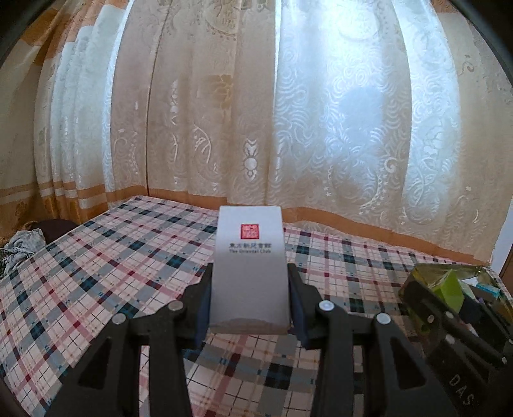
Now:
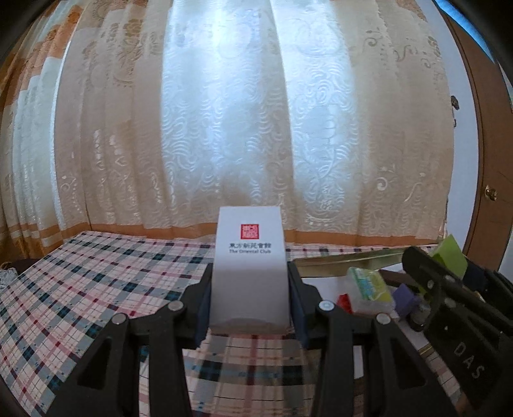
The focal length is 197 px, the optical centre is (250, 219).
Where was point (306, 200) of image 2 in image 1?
[408, 203]
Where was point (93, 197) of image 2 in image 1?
[160, 156]
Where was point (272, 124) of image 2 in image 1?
[399, 122]
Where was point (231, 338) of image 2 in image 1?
hidden
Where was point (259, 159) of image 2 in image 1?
[381, 152]
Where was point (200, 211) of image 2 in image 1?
[303, 193]
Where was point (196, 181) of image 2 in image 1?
[306, 159]
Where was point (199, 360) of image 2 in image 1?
hidden
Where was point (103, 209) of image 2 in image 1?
[171, 173]
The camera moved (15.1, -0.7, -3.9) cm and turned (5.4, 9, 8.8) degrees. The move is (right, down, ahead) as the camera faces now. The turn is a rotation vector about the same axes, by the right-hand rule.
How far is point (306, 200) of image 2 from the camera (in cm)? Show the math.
In image 1: (408, 203)
Lens distortion: too large to triangulate
Depth: about 39.6 cm
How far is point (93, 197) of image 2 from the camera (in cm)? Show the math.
In image 1: (160, 156)
Lens distortion: too large to triangulate
Depth: about 42.0 cm
